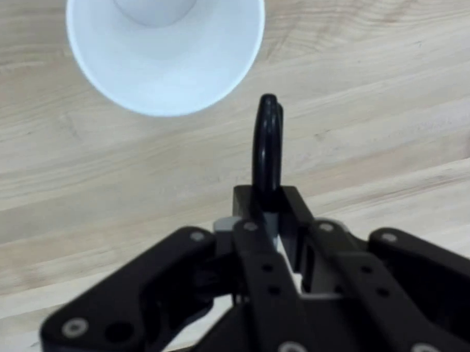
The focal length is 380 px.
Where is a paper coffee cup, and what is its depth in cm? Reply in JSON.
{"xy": [167, 63], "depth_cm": 23.0}
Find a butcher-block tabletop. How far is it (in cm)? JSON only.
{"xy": [72, 203], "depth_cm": 37.0}
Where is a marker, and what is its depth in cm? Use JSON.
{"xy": [267, 140], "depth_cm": 15.9}
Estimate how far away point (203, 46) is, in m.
0.227
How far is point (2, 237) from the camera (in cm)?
38.5
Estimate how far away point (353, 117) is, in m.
0.357
